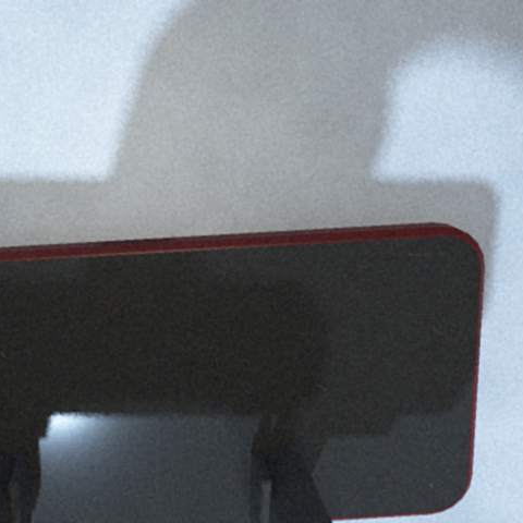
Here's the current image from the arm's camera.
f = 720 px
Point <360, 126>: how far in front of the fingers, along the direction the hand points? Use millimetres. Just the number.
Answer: 7
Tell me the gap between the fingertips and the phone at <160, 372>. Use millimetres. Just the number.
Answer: 29
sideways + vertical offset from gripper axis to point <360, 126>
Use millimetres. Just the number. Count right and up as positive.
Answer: 51, 85
